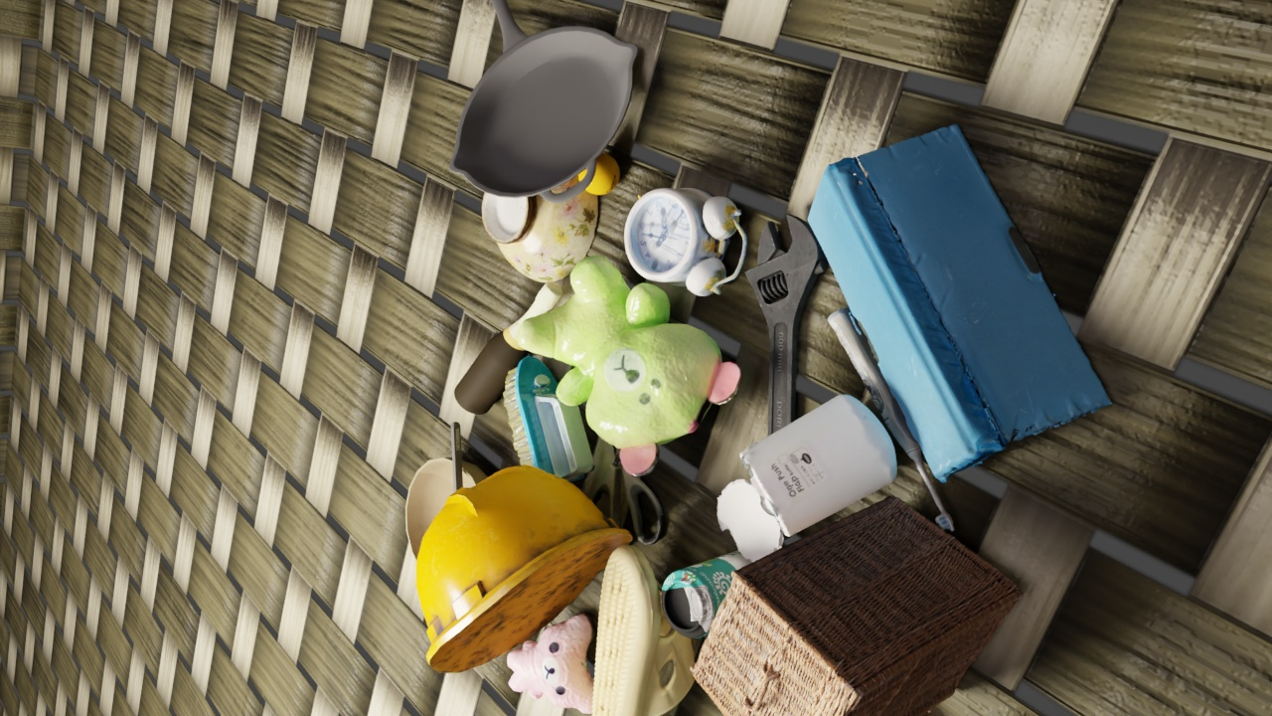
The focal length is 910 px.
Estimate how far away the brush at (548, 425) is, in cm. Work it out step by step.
Edges: (529, 355), (561, 478)
True span across the view ≈ 12.8 cm
Apparent span = sqrt((561 - 529)^2 + (478 - 355)^2) = 127 px
Depth = focal length * true span / apparent span = 910 * 12.8 / 127 = 91.7 cm
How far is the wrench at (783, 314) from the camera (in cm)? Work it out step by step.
Edges: (808, 227), (769, 431)
True span across the view ≈ 17.3 cm
Apparent span = sqrt((808 - 769)^2 + (431 - 227)^2) = 208 px
Depth = focal length * true span / apparent span = 910 * 17.3 / 208 = 75.7 cm
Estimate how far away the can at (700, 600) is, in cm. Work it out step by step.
Edges: (738, 552), (686, 636)
True span across the view ≈ 8.2 cm
Apparent span = sqrt((738 - 686)^2 + (636 - 552)^2) = 99 px
Depth = focal length * true span / apparent span = 910 * 8.2 / 99 = 75.4 cm
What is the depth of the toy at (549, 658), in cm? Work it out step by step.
Edges: (550, 623), (550, 715)
True span across the view ≈ 9.4 cm
Apparent span = 715 - 623 = 92 px
Depth = focal length * true span / apparent span = 910 * 9.4 / 92 = 93.0 cm
